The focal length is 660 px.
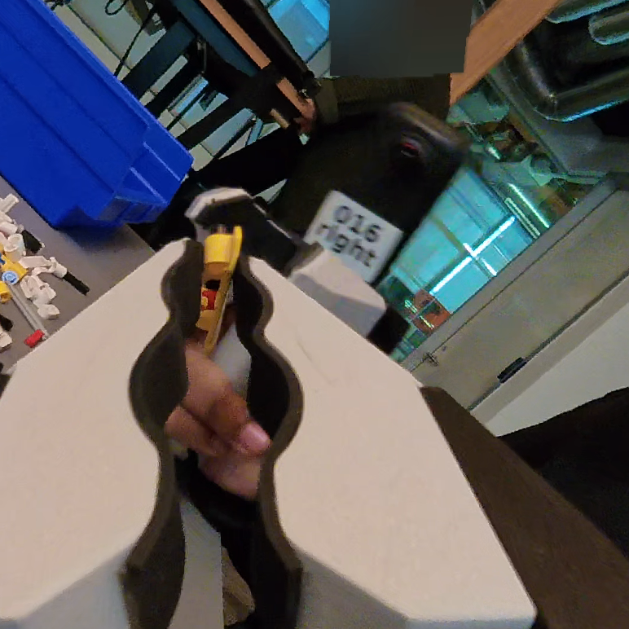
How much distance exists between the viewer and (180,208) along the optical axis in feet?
6.989

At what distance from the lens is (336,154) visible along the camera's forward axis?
2.067 meters

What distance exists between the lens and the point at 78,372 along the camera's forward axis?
0.301ft

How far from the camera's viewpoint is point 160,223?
2.164 meters

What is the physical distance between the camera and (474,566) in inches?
2.84

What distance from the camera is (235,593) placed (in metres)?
0.328

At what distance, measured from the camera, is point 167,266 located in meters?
0.118

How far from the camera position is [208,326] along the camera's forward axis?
5.33 inches
